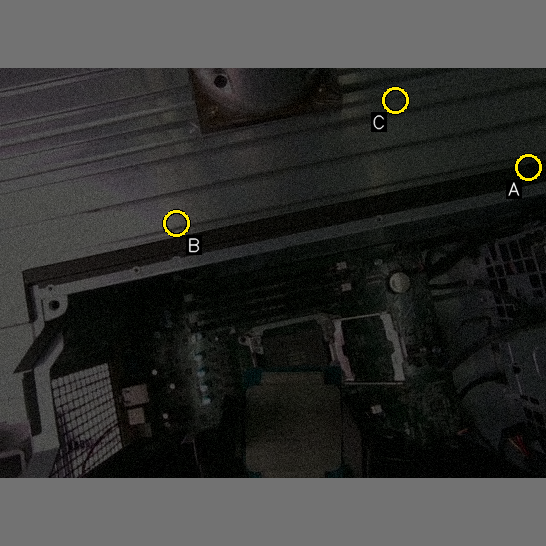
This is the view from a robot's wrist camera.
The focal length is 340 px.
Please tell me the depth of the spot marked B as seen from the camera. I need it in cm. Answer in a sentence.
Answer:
The depth at the spot marked B is 36.8 centimetres.
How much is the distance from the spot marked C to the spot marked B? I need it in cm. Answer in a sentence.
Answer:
Measured in 3D, the distance from the spot marked C to the spot marked B is 27.9 centimetres.
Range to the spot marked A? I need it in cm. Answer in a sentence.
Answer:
The spot marked A appears at a camera distance of 18.9 centimetres.
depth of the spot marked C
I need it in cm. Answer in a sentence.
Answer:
The spot marked C has a depth from the camera of 37.1 centimetres.
